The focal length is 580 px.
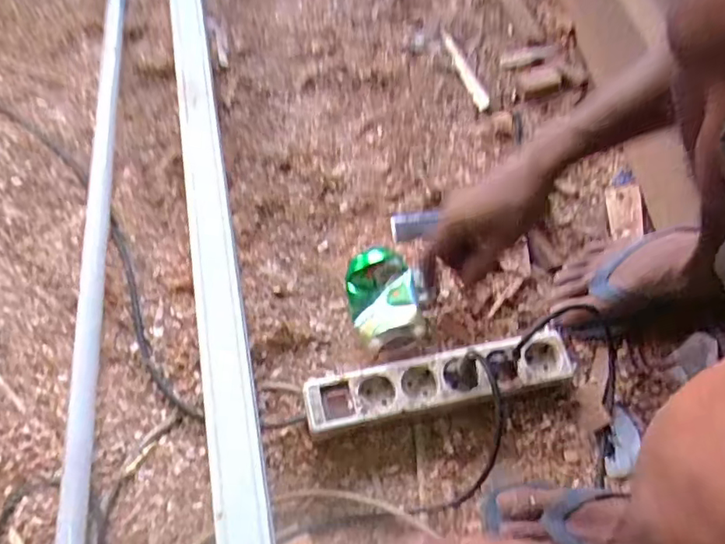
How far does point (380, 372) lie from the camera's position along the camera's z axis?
595mm

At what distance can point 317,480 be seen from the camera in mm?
576

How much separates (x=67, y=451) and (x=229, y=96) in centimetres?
49.9

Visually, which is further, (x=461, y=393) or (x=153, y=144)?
(x=153, y=144)

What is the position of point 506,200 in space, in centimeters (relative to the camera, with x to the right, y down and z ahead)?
(11.7, -5.9, 47.5)

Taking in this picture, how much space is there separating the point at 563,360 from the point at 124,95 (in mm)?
686

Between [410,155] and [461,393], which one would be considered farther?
[410,155]

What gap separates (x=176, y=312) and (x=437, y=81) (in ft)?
1.567

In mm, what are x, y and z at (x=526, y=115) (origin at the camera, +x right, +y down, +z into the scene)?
(227, -217, 806)

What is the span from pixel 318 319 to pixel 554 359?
0.262 meters

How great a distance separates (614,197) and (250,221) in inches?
17.87

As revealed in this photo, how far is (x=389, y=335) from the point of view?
1.993 feet

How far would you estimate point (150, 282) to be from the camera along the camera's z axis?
2.247 feet

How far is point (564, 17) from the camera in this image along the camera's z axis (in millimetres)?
838

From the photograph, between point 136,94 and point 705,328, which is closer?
point 705,328

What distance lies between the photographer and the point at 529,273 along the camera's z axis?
681 millimetres

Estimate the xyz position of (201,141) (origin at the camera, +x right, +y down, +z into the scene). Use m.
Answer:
(-0.201, -0.163, 0.726)

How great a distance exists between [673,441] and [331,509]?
420mm

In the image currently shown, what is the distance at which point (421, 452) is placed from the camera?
0.597m

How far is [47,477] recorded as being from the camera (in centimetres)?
56.1

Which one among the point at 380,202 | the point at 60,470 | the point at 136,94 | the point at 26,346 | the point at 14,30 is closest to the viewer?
the point at 60,470

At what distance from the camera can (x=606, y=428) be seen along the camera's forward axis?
602mm

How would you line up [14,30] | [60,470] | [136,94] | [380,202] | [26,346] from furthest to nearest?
[14,30]
[136,94]
[380,202]
[26,346]
[60,470]
